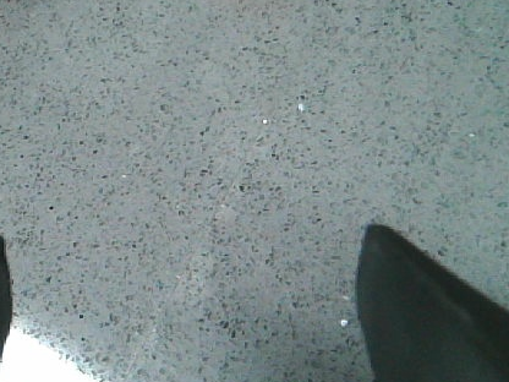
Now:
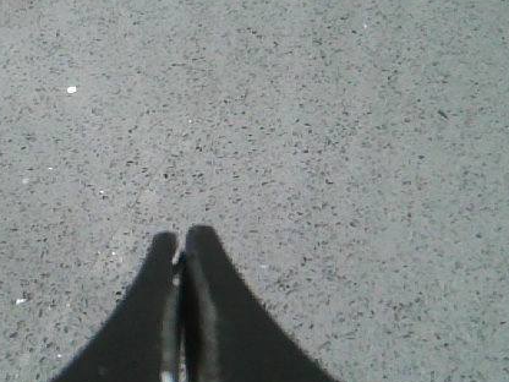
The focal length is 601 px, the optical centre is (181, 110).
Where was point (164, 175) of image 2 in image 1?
[240, 188]
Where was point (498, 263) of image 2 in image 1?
out of view
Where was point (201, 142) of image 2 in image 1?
[277, 148]
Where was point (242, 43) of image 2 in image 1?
[320, 20]
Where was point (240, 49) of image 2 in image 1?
[317, 28]
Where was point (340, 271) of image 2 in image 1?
hidden
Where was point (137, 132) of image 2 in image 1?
[209, 135]
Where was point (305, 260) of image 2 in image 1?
hidden
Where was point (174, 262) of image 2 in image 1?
on the gripper
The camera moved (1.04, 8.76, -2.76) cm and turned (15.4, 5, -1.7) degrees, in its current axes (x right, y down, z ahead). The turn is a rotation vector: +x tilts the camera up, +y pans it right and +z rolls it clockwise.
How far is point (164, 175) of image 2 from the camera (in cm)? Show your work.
Same point in image 1: (240, 188)
Lens distortion: small
Without the rotation = (240, 188) rotated by (-15.4, -5, 1.7) degrees = (184, 363)
Disparity in y = 363 - 175 = 188 px
Pixels from centre = 363 - 110 = 253 px
Depth = (focal length * move down - pixels from centre * move ahead) / disparity = (601 * 8.76 - 253 * (-2.76)) / 188 = (5264.76 - (-698.28)) / 188 = 5963.04 / 188 = 31.7 cm
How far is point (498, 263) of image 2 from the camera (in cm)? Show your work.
Same point in image 1: out of view, so can't triangulate
Depth ~ 27.0 cm
